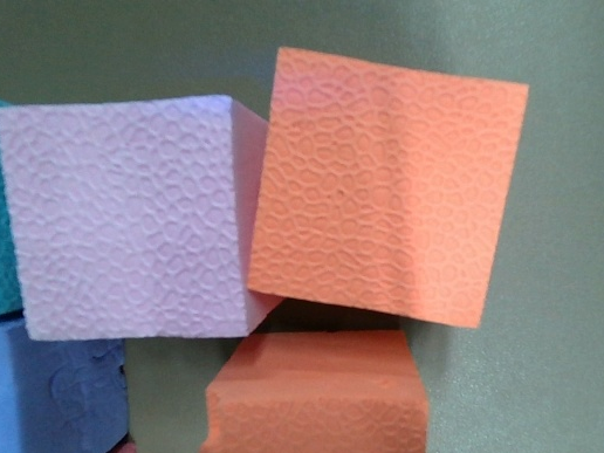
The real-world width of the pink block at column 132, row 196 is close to 5.8 cm.
